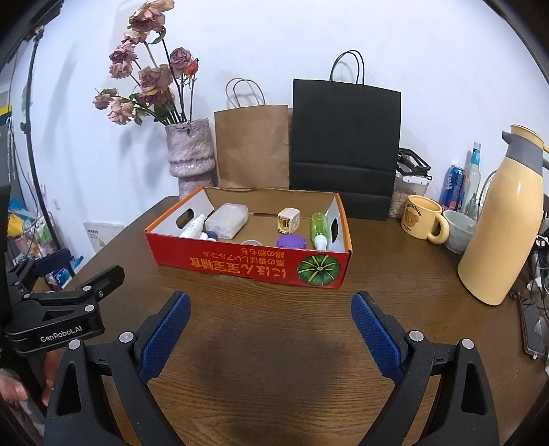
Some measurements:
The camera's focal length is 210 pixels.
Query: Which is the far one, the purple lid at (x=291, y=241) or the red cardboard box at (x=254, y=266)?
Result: The purple lid.
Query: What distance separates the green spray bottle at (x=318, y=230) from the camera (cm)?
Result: About 38.8 centimetres.
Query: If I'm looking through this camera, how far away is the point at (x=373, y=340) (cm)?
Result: About 7.8 centimetres.
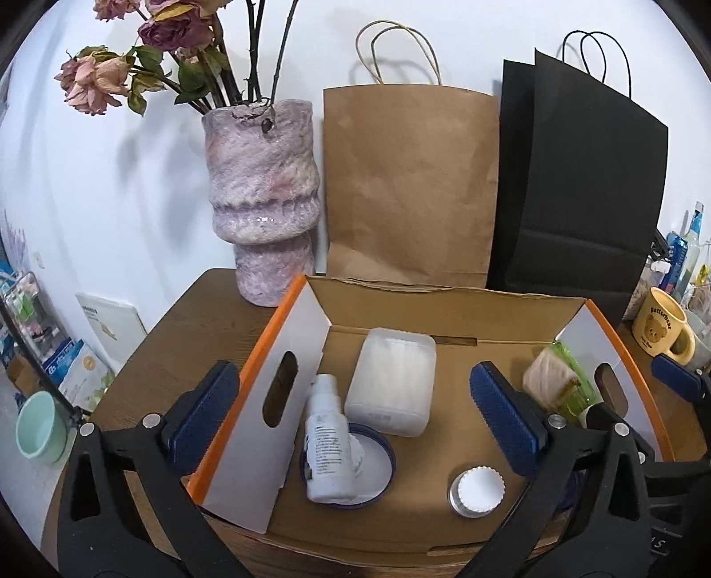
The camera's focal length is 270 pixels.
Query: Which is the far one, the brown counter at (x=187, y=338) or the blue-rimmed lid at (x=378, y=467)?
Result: The brown counter.
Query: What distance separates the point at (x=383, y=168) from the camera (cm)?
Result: About 28.0 centimetres.
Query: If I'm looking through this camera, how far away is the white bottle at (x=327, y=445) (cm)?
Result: About 14.2 centimetres.
